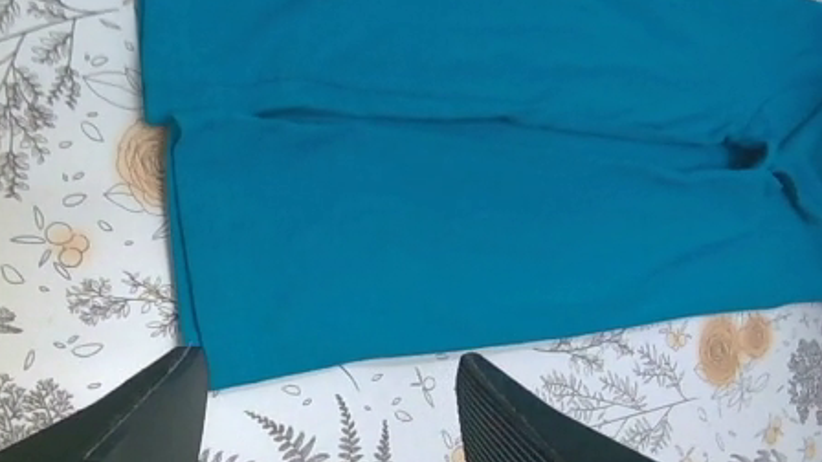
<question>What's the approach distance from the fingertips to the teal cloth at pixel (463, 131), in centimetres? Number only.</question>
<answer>20.7</answer>
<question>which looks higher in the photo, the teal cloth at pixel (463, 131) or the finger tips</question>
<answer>The teal cloth at pixel (463, 131)</answer>
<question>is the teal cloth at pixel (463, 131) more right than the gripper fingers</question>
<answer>Yes</answer>
